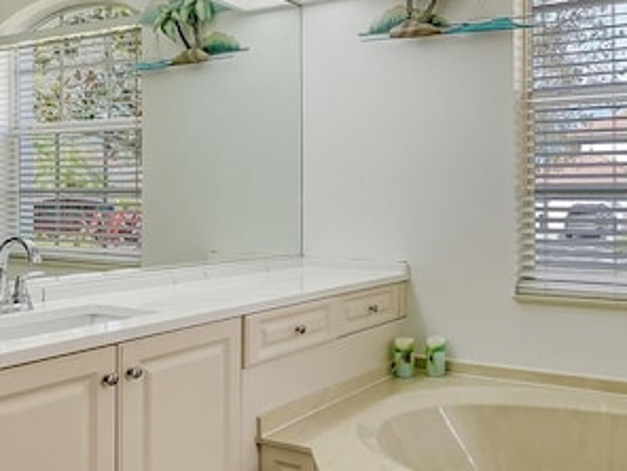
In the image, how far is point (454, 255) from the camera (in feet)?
8.38

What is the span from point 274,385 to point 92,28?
1.35m

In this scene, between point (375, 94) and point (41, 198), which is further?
point (375, 94)

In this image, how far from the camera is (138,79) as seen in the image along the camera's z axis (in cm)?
252

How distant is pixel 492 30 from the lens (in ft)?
7.88

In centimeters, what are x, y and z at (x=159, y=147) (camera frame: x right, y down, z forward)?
(-54, -33, 257)

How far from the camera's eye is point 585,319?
226 cm

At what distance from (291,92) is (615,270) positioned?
1553mm

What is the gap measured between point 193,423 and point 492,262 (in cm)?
122

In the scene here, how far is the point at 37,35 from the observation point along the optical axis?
224cm

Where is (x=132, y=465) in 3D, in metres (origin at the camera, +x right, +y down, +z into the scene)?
(-0.41, 0.53, 1.69)

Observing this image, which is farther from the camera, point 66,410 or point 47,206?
point 47,206

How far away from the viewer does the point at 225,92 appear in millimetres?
2793

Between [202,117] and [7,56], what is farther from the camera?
[202,117]

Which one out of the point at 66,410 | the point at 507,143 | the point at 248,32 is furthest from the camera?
the point at 248,32

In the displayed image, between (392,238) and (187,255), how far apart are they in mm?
787

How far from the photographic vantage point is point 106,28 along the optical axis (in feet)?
7.99

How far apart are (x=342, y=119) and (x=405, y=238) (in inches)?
23.2

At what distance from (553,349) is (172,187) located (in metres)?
1.52

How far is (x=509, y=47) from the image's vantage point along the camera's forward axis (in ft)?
7.81

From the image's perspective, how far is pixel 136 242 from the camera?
247cm

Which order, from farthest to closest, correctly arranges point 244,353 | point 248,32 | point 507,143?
point 248,32
point 507,143
point 244,353

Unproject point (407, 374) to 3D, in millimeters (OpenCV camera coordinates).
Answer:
(366, 529, 2550)
